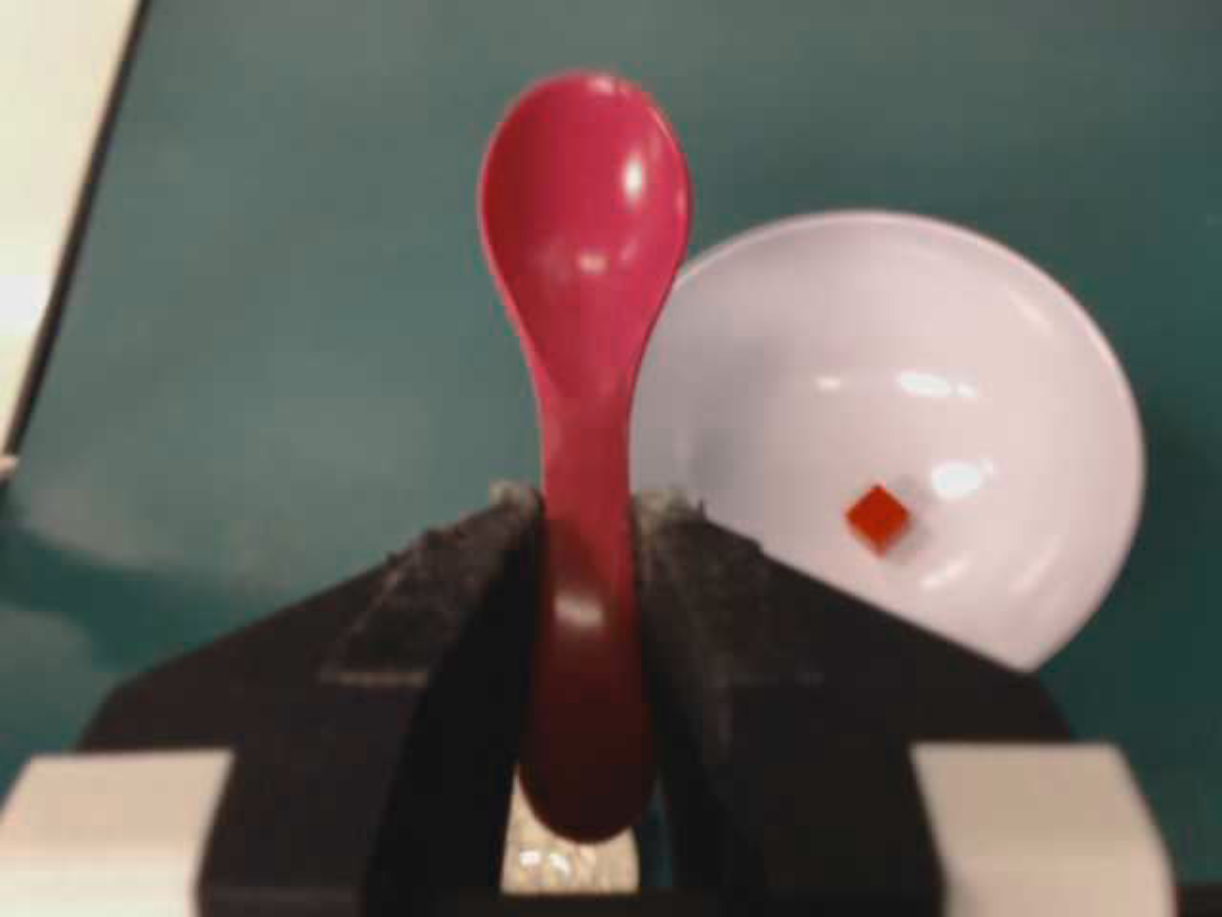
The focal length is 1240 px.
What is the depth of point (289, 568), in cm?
44.5
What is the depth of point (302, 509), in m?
0.453
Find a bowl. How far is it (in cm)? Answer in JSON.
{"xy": [1070, 383], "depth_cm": 35.2}
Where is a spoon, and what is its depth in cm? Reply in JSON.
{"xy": [583, 213], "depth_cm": 16.7}
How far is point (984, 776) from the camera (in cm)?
7.6
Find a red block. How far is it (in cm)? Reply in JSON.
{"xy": [881, 518], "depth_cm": 38.9}
